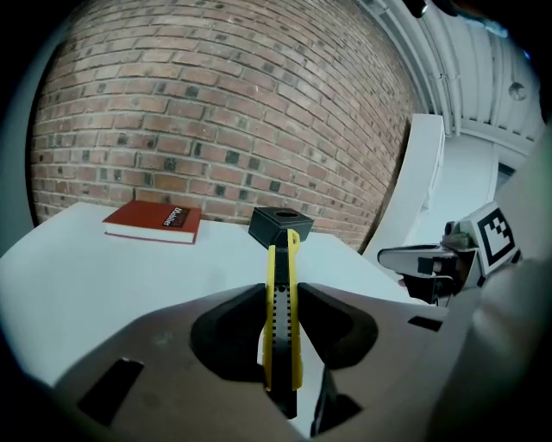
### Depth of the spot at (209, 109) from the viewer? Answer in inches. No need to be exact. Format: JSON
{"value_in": 11}

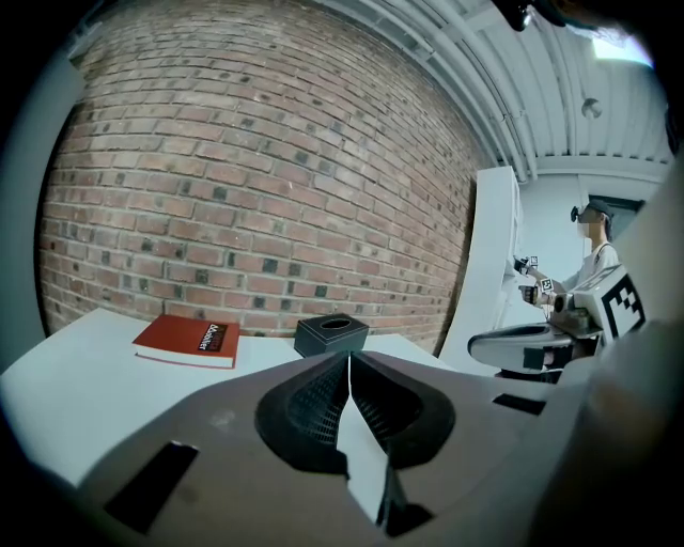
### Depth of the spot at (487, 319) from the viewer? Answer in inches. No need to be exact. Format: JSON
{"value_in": 29}

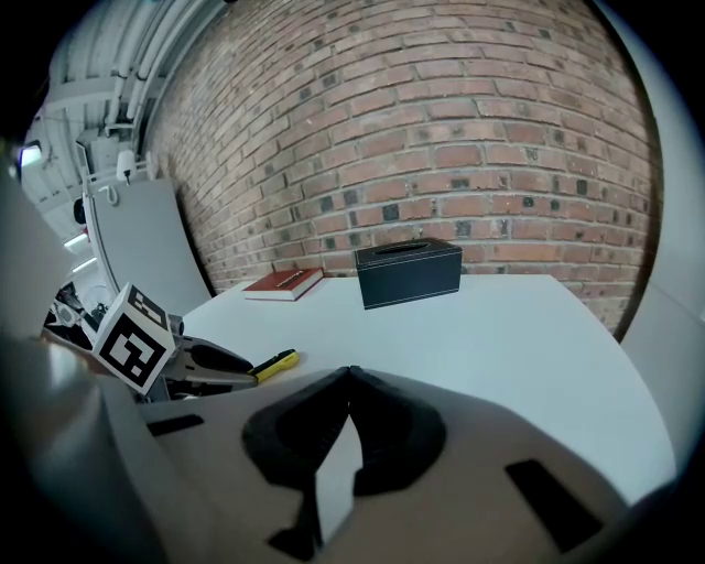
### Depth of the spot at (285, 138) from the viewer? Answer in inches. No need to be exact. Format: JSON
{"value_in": 15}

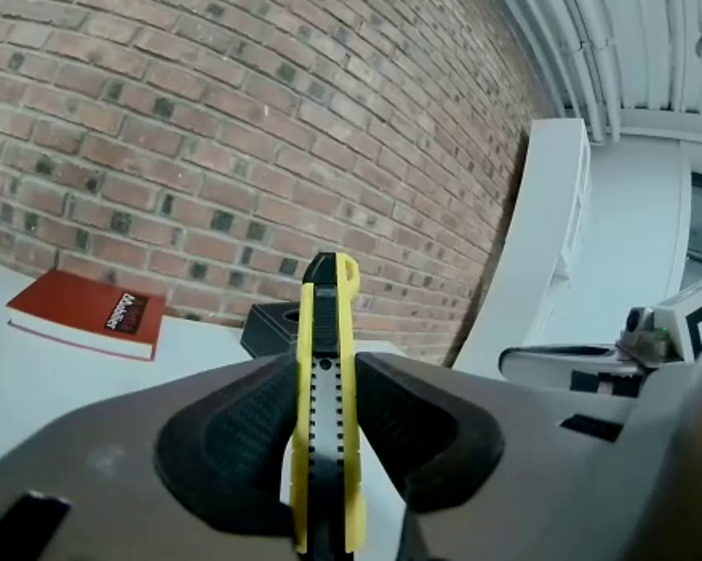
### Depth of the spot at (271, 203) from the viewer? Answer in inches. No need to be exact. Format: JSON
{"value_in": 18}

